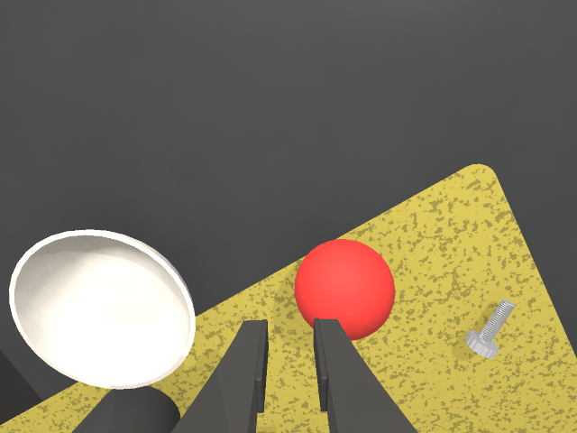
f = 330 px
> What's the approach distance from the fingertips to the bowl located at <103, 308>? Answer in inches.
3.7 inches
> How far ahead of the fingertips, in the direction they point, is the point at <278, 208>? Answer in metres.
0.096 metres
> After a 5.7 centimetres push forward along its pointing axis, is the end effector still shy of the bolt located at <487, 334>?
yes
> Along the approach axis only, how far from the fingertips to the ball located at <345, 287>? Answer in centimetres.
4.1 centimetres
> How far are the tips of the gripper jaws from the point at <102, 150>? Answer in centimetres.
15.9 centimetres
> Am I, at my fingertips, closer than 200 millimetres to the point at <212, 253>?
yes
